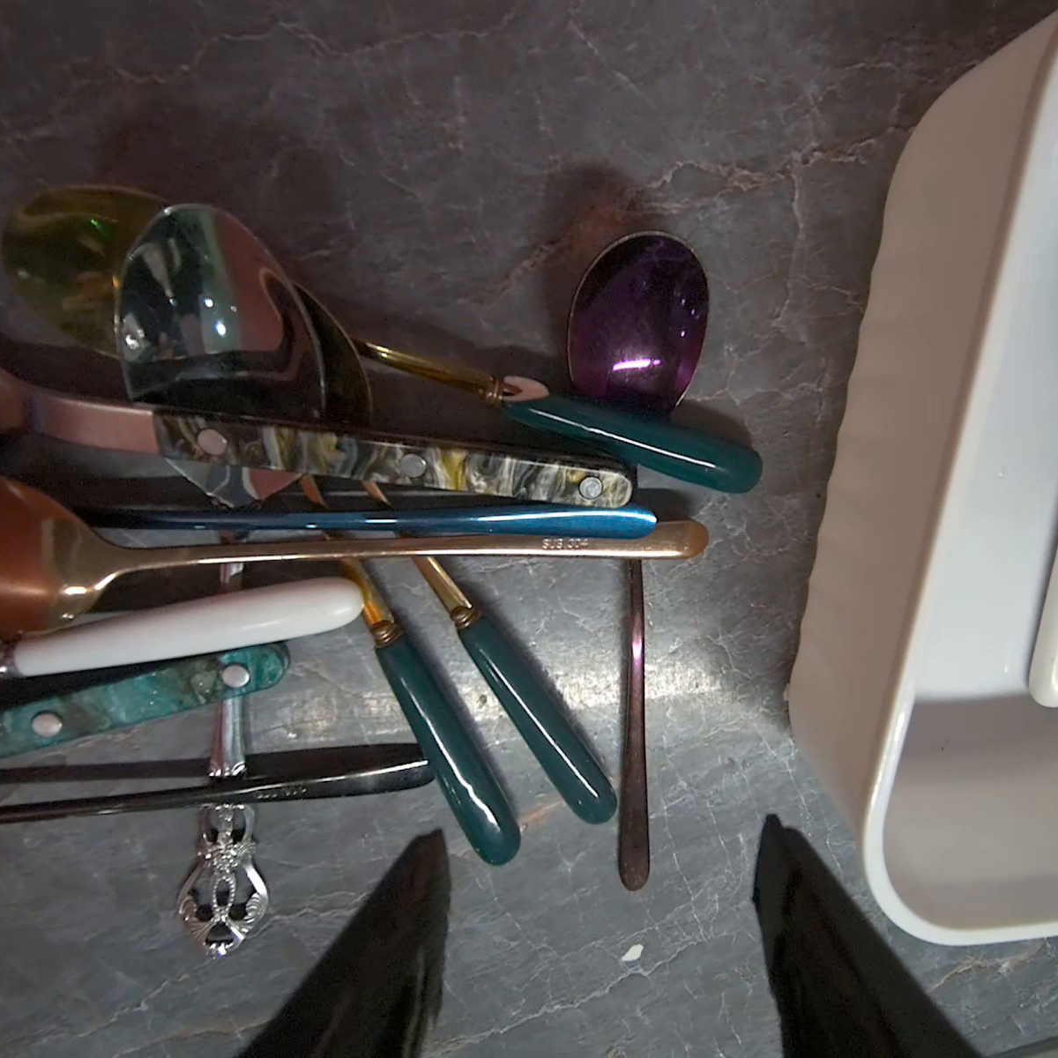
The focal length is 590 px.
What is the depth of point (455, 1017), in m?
0.22
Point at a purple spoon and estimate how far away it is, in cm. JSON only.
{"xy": [639, 306], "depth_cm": 14.8}
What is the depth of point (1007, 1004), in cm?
29.6
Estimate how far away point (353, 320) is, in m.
0.16
